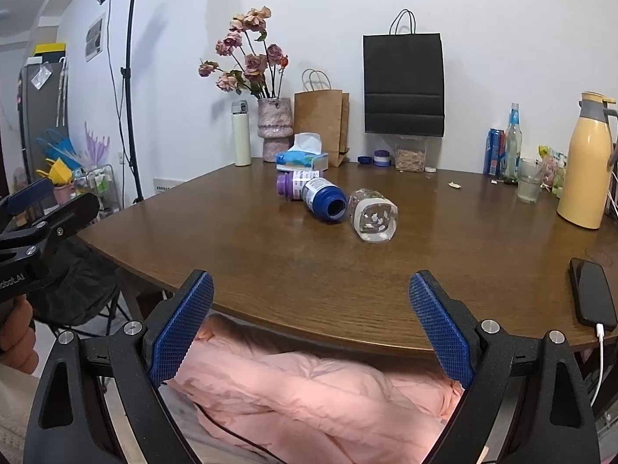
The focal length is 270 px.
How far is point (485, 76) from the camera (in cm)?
71.3
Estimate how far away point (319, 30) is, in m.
0.865
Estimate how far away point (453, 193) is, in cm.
61.7
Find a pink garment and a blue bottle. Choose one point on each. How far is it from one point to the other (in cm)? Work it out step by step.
Pink garment: at (321, 411), depth ≈ 19.2 cm
Blue bottle: at (324, 198), depth ≈ 46.2 cm
Difference in the image plane ≈ 19.7 cm
Depth difference = 46.2 - 19.2 = 27.0 cm
Total distance = √(difference in the image plane² + depth difference²) = √(19.7² + 27.0²) = 33.4 cm
